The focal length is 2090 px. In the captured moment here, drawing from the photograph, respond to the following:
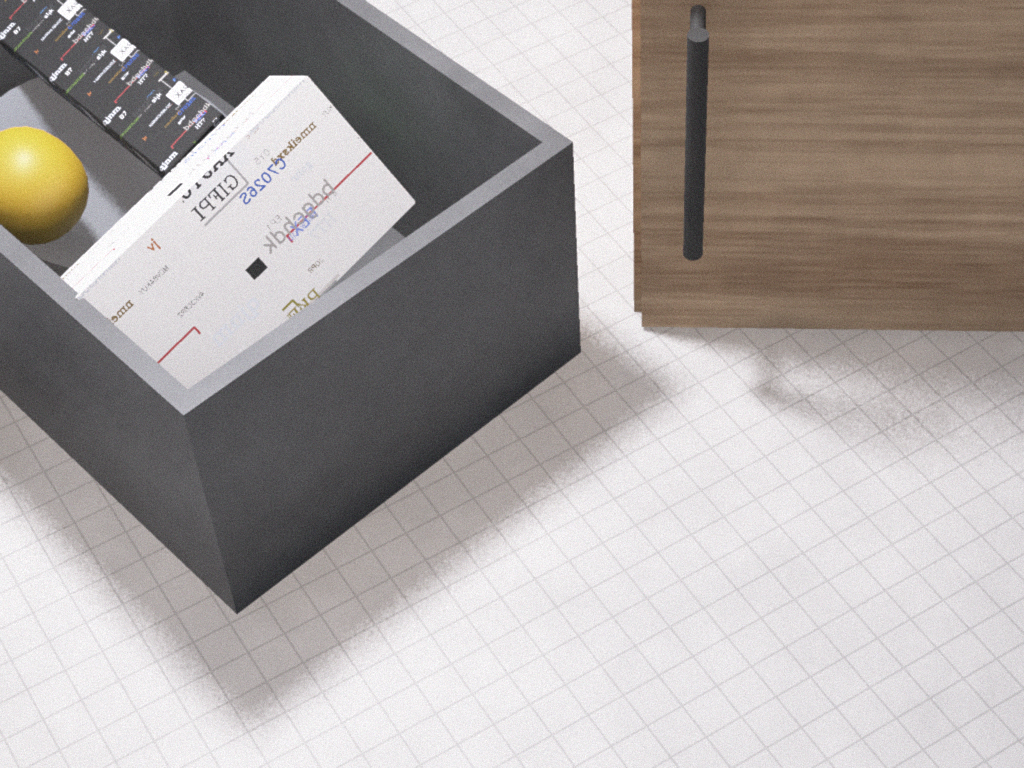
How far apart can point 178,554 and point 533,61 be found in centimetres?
44.7

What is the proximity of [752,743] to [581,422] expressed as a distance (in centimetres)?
22.8

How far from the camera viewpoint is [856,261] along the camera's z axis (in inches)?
46.72

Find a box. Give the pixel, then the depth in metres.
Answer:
(242, 231), 1.078 metres

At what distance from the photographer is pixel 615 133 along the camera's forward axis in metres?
1.353

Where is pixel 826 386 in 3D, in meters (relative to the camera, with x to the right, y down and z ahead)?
(0.182, 0.001, 1.208)

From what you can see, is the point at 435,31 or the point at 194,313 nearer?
the point at 194,313

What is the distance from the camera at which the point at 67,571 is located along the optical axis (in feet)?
3.773

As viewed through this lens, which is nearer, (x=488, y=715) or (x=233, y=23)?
(x=488, y=715)

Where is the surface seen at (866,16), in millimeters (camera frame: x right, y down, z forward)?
(178, -185, 1051)

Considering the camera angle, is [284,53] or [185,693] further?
[284,53]

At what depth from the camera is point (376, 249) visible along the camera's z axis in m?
1.292

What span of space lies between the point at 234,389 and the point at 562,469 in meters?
0.236

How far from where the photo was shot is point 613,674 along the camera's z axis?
109.0 cm

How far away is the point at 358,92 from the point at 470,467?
235 mm

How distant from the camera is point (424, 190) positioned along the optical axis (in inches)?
48.87

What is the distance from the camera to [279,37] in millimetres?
1271

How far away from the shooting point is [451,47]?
4.642 ft
